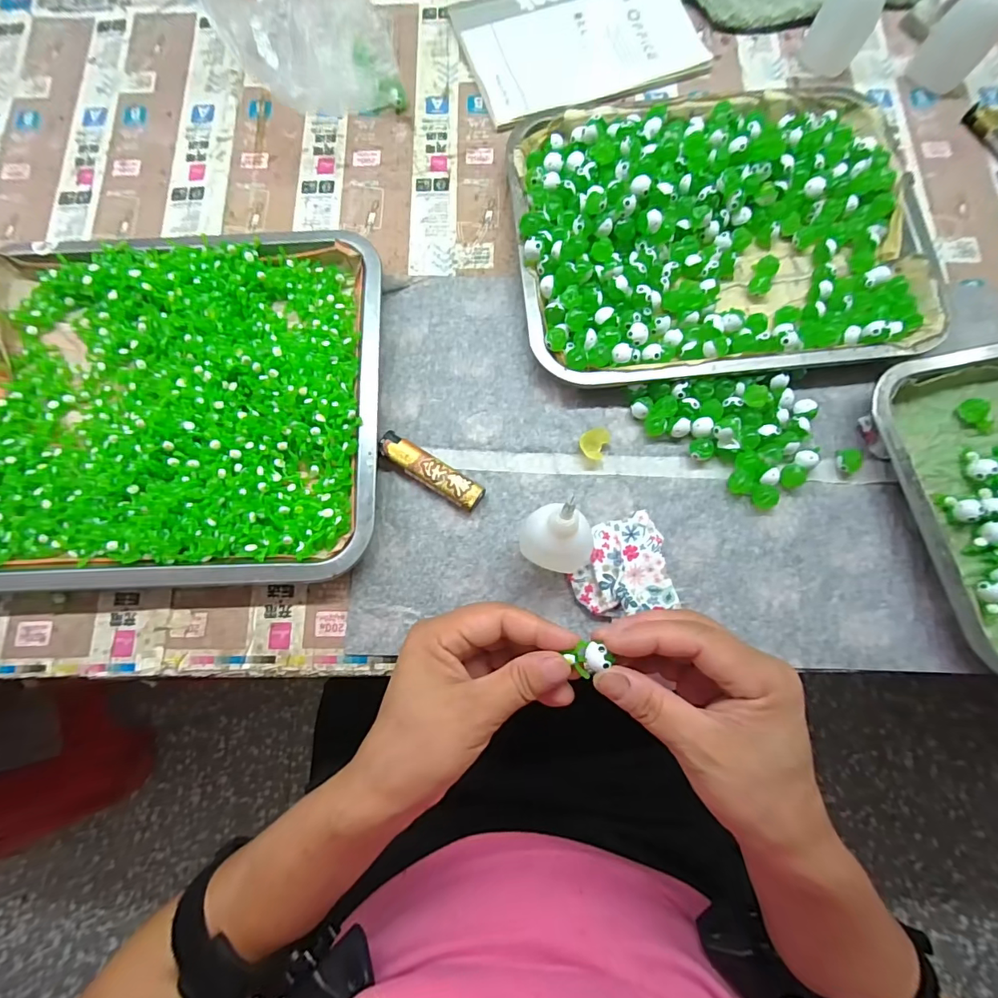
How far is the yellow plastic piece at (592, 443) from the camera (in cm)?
32.7
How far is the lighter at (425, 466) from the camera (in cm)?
32.0
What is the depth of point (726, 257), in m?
0.335
